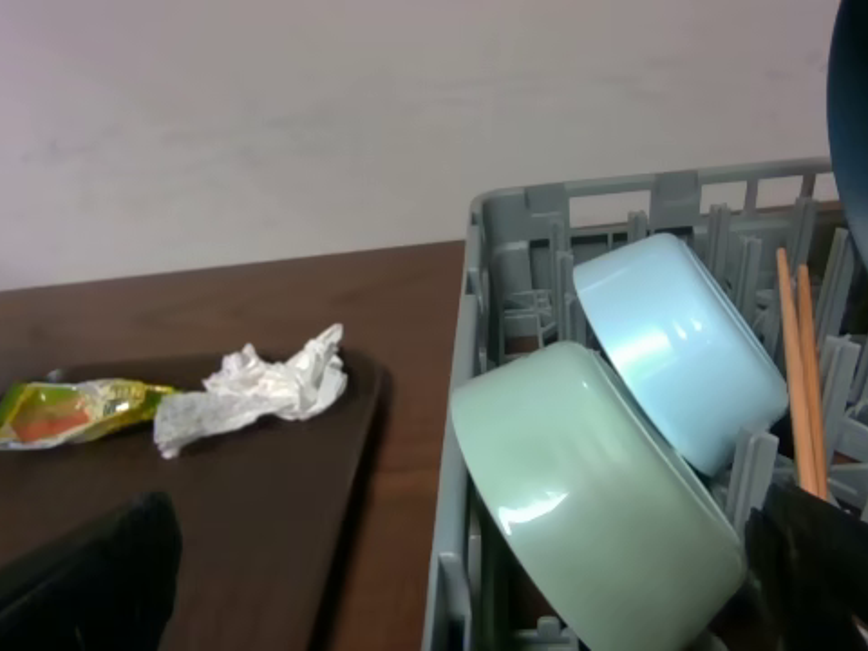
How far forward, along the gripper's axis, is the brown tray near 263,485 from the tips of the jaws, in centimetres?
The brown tray is 19.9 centimetres ahead.
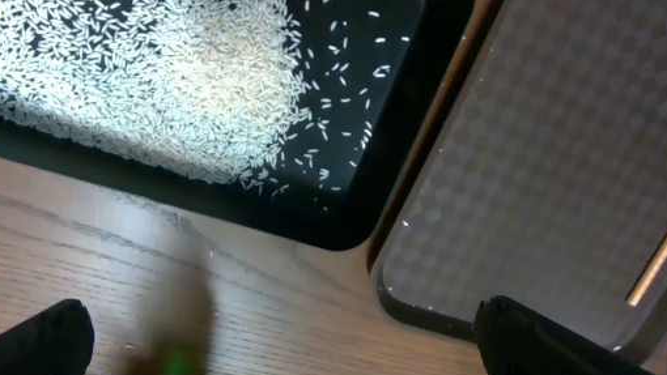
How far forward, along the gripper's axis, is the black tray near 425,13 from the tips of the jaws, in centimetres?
The black tray is 21.8 centimetres ahead.
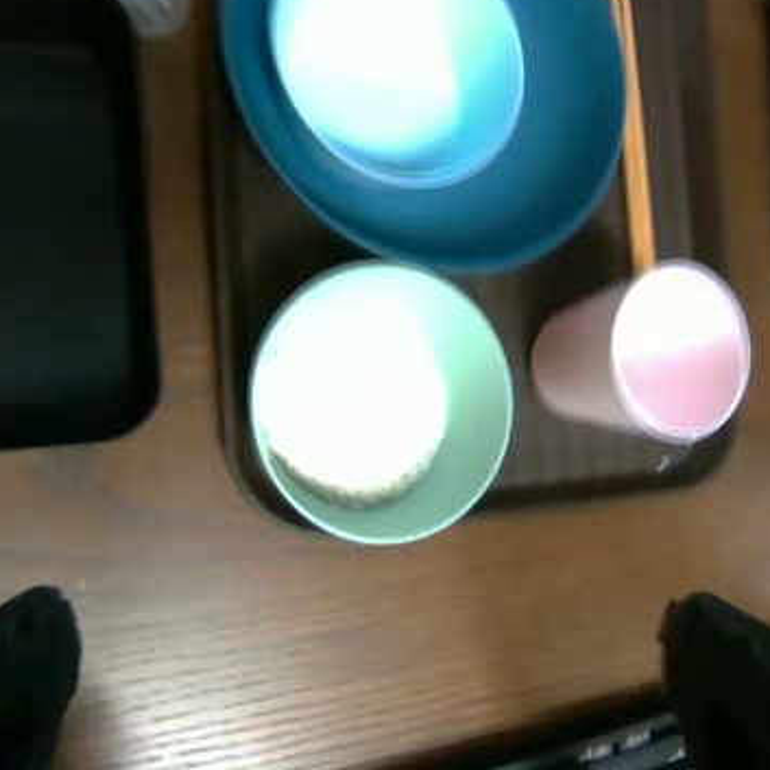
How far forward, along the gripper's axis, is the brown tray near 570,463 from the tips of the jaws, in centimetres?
The brown tray is 26.1 centimetres ahead.
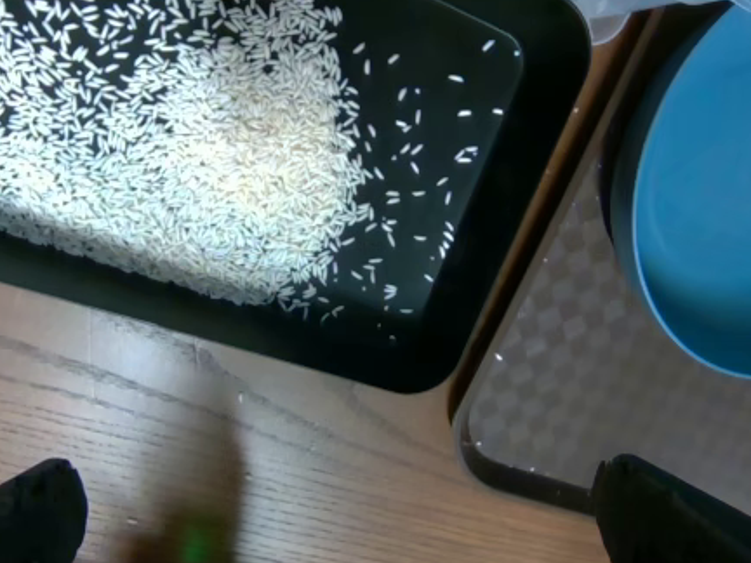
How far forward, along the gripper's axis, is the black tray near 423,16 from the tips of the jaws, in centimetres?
The black tray near 423,16 is 21.7 centimetres ahead.
